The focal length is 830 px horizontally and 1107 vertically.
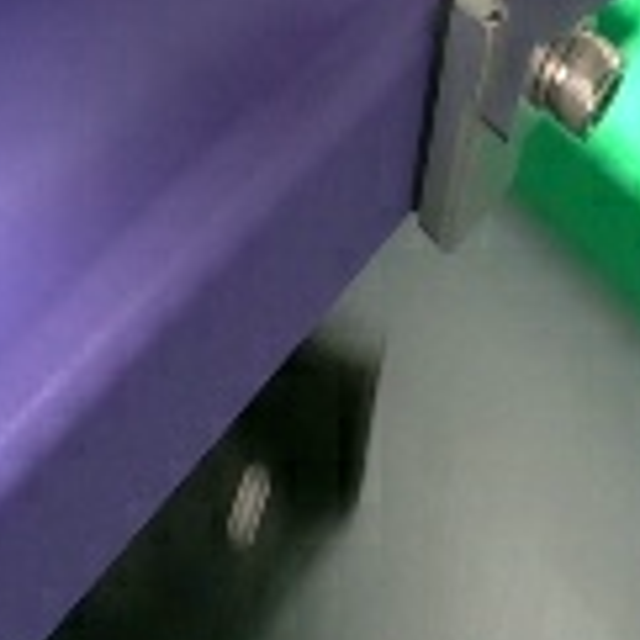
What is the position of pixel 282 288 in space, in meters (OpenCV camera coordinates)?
(-0.005, -0.004, 0.121)

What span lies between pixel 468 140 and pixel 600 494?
0.618 ft

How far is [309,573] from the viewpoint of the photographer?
0.27 meters

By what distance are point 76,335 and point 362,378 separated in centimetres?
13.6

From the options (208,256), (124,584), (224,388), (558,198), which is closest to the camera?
(208,256)

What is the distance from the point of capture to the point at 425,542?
11.09 inches

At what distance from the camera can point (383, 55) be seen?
11.4 centimetres

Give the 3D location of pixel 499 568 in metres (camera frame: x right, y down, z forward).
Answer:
(0.058, 0.060, 0.279)

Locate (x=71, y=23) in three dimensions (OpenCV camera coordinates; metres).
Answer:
(-0.039, -0.035, 0.125)

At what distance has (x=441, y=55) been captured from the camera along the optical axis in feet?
0.40

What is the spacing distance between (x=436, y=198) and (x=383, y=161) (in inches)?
0.63

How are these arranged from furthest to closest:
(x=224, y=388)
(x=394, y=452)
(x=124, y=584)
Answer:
(x=394, y=452) > (x=124, y=584) > (x=224, y=388)

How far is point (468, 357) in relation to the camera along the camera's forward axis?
1.018ft

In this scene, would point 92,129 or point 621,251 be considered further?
point 621,251

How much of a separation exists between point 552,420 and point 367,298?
2.92 inches

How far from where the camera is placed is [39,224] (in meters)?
0.12

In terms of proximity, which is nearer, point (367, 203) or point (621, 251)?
point (367, 203)

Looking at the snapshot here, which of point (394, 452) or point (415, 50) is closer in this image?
point (415, 50)

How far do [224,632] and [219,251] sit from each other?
0.597 ft

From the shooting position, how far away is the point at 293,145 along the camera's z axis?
0.11 m

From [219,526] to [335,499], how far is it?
0.04 metres

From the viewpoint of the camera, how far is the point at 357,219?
5.17 inches

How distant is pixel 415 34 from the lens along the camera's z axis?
4.57 inches
